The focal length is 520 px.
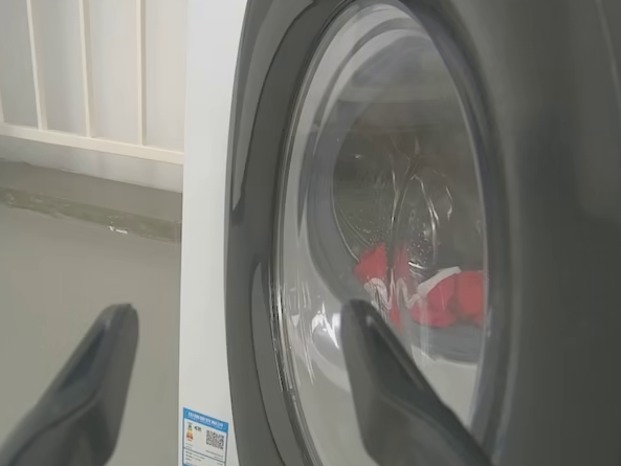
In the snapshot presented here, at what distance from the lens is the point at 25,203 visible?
1.419 metres

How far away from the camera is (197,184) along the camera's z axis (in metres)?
0.532

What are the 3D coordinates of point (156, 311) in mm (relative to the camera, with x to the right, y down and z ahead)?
(-328, 167, 1062)

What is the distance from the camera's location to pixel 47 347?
0.910 meters

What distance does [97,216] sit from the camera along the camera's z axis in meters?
1.382

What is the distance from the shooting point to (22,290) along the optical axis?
42.53 inches

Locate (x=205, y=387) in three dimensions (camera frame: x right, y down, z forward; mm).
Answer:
(-131, 193, 630)

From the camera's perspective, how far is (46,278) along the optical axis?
1.143 meters

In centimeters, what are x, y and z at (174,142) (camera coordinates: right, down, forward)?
(-37.0, -24.5, 136.1)

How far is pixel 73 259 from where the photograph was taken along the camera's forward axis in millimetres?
1231

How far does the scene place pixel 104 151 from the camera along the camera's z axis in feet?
4.490

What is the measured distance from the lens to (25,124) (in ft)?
4.582

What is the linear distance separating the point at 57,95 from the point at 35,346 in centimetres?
76.4

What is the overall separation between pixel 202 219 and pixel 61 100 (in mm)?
1062

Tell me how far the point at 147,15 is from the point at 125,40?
0.095 m
